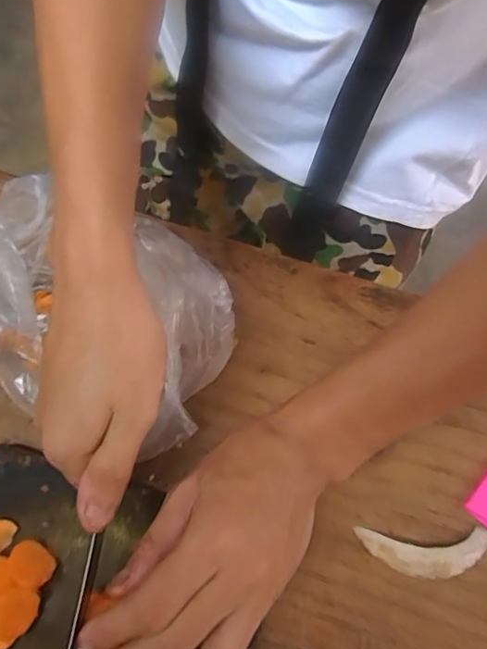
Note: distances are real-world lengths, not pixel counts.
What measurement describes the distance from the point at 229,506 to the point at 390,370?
106 millimetres

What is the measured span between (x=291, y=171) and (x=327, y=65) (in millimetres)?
105

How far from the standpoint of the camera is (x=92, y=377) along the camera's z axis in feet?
0.807

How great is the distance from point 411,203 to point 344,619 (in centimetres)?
31.6

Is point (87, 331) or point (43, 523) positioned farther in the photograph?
point (43, 523)

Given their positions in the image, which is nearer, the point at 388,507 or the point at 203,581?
the point at 203,581

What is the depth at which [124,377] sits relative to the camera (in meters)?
0.245

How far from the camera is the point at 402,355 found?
0.269 meters

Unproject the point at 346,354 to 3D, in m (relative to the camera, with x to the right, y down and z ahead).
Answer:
(0.076, 0.021, 0.381)

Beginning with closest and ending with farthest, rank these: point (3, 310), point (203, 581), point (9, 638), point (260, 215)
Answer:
point (203, 581)
point (9, 638)
point (3, 310)
point (260, 215)

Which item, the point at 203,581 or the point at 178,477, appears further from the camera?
the point at 178,477

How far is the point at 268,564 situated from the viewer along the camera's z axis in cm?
25.6

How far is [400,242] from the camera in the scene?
1.538 feet

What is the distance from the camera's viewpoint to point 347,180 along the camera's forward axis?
0.422m

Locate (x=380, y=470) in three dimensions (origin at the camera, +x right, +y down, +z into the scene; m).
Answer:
(0.091, 0.095, 0.346)

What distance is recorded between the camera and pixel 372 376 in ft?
0.910

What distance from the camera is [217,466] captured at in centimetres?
28.2

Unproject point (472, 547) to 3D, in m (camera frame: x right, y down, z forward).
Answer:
(0.137, 0.131, 0.316)

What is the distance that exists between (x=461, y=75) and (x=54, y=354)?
0.345m

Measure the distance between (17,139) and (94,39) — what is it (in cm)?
155.0

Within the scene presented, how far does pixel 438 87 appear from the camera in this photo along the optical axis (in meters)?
0.374

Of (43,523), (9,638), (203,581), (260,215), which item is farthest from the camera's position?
(260,215)

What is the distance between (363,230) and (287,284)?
114mm
